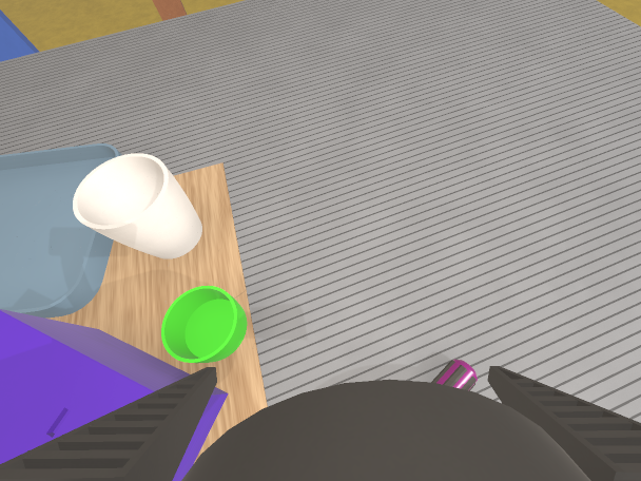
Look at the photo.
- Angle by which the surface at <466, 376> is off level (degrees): 7°
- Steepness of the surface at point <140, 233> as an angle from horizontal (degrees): 86°
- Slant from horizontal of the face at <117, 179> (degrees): 86°
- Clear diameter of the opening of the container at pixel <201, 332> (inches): 2 inches
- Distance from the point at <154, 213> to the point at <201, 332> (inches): 4 inches
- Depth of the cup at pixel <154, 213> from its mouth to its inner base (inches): 3 inches
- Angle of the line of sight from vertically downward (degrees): 28°
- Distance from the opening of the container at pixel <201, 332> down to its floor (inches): 1 inch
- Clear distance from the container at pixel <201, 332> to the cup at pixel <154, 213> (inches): 2 inches
